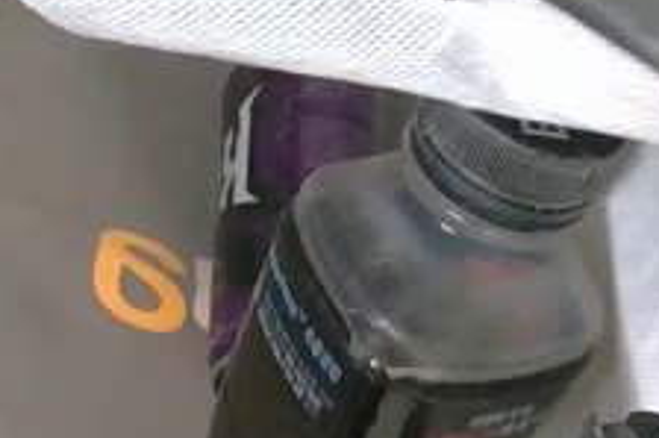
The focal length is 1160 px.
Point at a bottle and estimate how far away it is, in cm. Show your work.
Position in the image: (386, 413)
Endpoints: (247, 309), (540, 423)
Span in the image = sqrt((540 - 247)^2 + (423 - 309)^2) = 314 px
Actual span ≈ 7.2 cm
Depth = focal length * actual span / span in the image = 1160 * 7.2 / 314 = 26.6 cm
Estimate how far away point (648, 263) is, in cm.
21.5
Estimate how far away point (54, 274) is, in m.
0.354
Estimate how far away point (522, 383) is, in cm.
24.5
